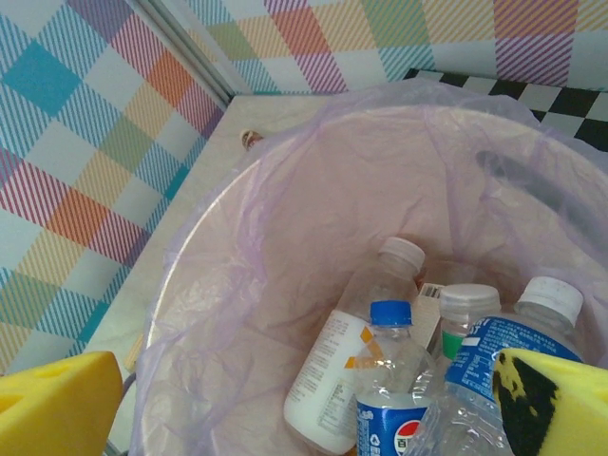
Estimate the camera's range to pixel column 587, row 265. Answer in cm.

20.8cm

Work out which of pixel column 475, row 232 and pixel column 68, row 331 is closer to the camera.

pixel column 475, row 232

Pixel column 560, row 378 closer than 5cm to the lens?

no

